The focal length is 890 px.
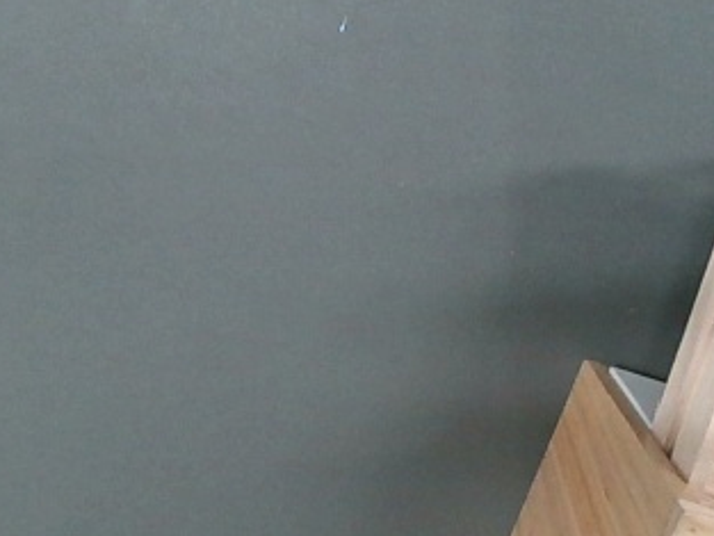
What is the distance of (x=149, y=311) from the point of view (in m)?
0.570

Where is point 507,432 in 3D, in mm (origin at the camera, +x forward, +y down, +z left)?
(575, 109, -99)

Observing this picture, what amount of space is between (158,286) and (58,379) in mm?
95

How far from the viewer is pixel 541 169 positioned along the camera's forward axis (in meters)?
0.540

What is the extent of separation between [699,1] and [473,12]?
0.130 metres

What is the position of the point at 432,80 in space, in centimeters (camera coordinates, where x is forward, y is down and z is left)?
(53.2, -11.0, -4.5)

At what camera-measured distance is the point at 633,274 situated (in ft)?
1.805

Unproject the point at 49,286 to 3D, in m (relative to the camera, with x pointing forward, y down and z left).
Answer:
(0.570, 0.013, 0.196)

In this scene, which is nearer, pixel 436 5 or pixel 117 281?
pixel 436 5

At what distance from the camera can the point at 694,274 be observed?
1.799 feet

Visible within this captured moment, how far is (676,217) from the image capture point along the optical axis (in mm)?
542

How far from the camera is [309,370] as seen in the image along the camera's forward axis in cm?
57.3

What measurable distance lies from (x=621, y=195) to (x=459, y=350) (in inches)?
5.47

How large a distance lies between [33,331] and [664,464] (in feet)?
1.303

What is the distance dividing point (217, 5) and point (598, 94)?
23.0cm

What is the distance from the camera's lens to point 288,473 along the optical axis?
588mm

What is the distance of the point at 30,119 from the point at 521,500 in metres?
0.396

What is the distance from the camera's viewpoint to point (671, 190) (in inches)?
21.20

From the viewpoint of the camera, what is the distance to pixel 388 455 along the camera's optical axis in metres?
0.582

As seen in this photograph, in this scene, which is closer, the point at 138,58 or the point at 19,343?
the point at 138,58
